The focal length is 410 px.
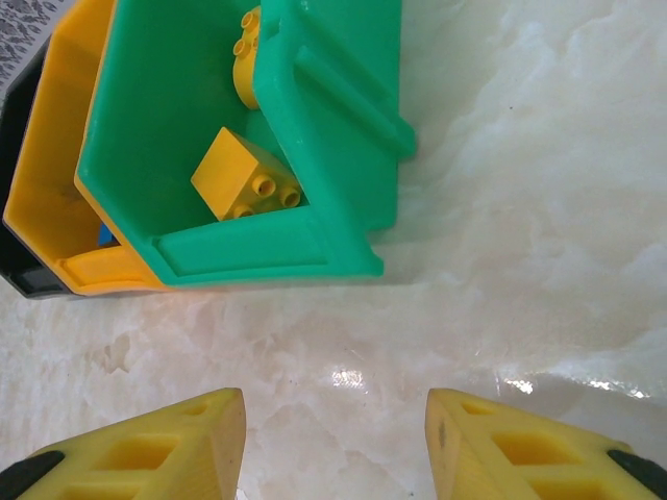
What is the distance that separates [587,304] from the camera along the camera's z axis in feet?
0.38

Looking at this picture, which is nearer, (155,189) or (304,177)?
(304,177)

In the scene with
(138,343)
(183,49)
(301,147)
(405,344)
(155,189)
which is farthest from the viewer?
(138,343)

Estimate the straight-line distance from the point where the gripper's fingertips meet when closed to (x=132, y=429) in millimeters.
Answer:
42

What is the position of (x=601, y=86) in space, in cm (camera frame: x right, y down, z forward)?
(8.3, -5.2, 12.5)

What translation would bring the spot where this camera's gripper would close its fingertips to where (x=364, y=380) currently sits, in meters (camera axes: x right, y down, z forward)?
(0.011, 0.013, 0.064)

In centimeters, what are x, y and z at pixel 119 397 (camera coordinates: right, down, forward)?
(-14.6, 9.7, 27.6)

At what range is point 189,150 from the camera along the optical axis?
0.20 metres

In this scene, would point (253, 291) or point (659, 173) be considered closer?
point (659, 173)

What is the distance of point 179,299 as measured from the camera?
0.832 ft

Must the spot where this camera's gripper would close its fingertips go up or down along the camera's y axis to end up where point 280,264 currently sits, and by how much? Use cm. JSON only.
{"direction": "up", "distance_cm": 3.2}

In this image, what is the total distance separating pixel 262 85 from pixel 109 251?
16.2 cm

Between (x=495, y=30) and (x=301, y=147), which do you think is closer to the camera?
(x=301, y=147)

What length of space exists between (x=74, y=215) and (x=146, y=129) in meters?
0.12

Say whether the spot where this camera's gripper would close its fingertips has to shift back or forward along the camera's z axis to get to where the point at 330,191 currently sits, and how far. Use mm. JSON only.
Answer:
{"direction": "forward", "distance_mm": 23}

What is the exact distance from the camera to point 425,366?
0.14m

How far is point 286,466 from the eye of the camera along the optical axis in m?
0.17

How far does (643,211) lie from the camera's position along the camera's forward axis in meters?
0.11

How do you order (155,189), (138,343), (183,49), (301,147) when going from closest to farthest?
1. (301,147)
2. (155,189)
3. (183,49)
4. (138,343)

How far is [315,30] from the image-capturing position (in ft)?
0.36

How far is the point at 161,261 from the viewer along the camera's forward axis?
18.7 centimetres

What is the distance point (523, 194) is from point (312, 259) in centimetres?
7.3

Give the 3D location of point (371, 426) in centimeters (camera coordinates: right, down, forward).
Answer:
(1.4, 6.4, 15.1)

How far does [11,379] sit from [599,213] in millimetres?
547

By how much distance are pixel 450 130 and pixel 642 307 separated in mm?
87

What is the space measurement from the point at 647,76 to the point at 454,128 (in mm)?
59

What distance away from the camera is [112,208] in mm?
176
